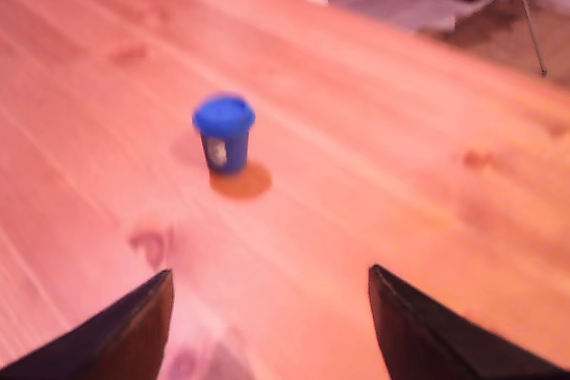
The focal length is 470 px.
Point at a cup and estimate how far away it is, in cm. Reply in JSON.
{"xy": [224, 119], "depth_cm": 26.3}
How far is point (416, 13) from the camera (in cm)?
218.3
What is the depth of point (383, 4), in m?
2.263
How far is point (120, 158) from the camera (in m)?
0.304
